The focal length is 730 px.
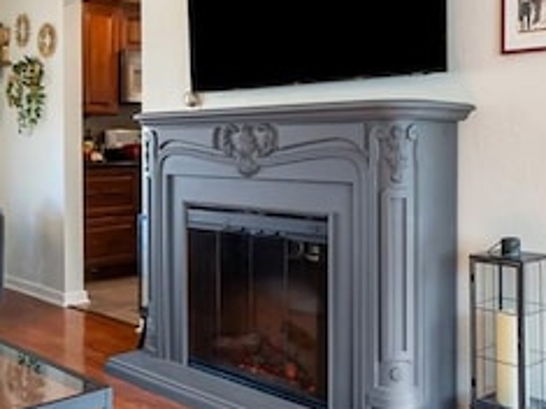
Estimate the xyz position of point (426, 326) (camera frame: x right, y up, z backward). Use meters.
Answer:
(0.54, -0.43, -2.65)

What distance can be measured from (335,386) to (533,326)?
73 centimetres

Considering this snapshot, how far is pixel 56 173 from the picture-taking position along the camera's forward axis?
15.9 ft

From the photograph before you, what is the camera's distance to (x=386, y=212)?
2.56m

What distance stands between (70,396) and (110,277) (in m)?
3.88

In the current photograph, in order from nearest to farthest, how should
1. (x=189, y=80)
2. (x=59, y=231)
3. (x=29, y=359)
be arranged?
(x=29, y=359), (x=189, y=80), (x=59, y=231)

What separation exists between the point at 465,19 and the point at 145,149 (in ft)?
5.35

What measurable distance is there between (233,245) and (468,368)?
1.08m

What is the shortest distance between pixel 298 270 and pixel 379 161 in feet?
2.09

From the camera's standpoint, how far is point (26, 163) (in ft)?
16.8

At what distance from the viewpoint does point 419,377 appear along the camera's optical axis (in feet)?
8.63

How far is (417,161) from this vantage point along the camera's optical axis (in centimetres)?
257

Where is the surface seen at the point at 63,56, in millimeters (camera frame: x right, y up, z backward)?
(-1399, 988, -4732)

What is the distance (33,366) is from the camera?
7.47 ft

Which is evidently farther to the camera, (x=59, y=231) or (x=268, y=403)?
(x=59, y=231)

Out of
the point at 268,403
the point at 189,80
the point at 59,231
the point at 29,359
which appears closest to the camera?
the point at 29,359

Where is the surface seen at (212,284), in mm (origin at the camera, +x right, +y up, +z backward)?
(-277, -354, -3297)

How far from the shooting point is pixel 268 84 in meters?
3.36

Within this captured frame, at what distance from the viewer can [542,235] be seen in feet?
8.50

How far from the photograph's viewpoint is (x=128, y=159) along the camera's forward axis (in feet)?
19.3

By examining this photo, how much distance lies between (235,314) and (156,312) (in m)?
0.46

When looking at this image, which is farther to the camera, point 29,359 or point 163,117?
point 163,117
